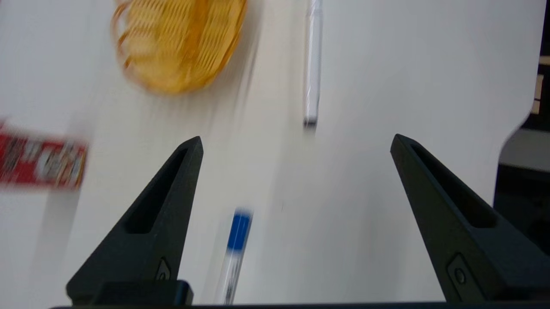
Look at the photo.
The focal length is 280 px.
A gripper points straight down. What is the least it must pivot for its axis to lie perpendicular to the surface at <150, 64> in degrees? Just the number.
59
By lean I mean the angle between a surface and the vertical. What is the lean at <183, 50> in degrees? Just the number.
76
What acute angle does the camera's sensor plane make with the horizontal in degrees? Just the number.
9
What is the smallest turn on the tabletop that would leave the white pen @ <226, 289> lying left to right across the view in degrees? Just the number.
77
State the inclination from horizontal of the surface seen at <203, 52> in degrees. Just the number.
9
